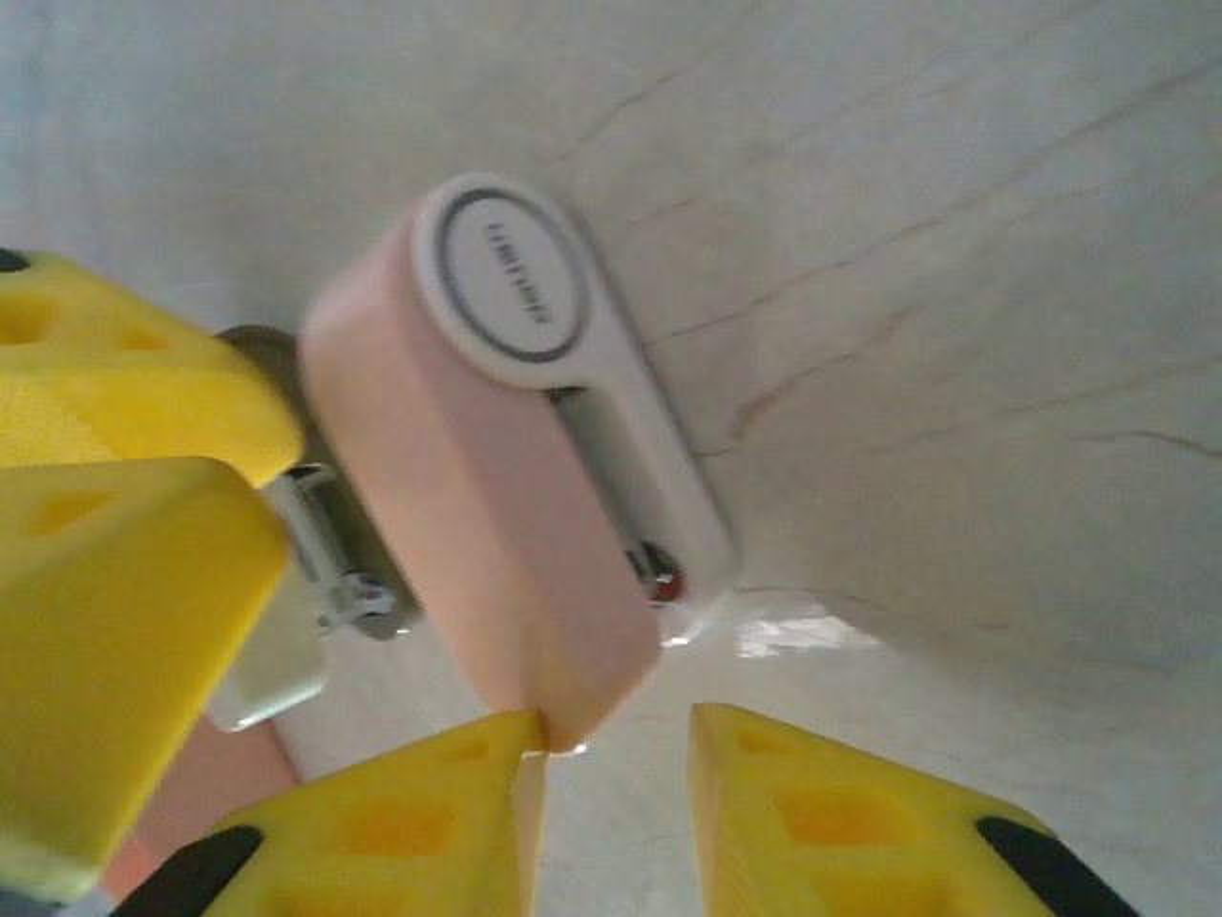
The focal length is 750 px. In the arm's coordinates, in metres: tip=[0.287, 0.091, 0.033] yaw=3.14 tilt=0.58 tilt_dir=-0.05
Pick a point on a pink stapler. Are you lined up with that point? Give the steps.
Pink stapler: pixel (485, 400)
Spot straight below the gripper: (707, 634)
Error right in the image: about -0.016 m
Error up in the image: about 0.043 m
Image right, in the arm's axes = (cos(yaw), sin(yaw)) = (cos(3.14), sin(3.14)) = (-1.000, 0.002)
Image up, in the arm's axes = (-sin(yaw), cos(yaw)) = (-0.002, -1.000)
Move = error right * image right + error up * image up = -0.016 * (-1.000, 0.002) + 0.043 * (-0.002, -1.000) = (0.016, -0.043) m
New position = tip + move = (0.287, 0.091) + (0.016, -0.043) = (0.303, 0.048) m
Length of the move = sqrt(0.016^2 + (-0.043)^2) = 0.046 m
Lined up (within 0.02 m)? 0.046 >= 0.02, so no
